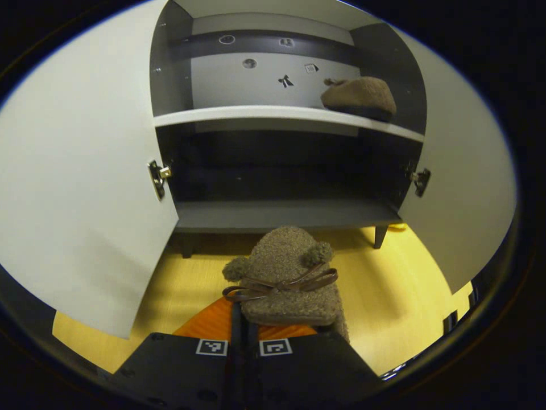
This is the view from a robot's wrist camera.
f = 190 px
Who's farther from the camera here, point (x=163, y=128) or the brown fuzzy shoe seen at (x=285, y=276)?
point (x=163, y=128)
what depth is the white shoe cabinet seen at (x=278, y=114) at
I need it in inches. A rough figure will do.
8
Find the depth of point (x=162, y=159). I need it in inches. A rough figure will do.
9
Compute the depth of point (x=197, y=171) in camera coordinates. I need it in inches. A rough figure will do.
19
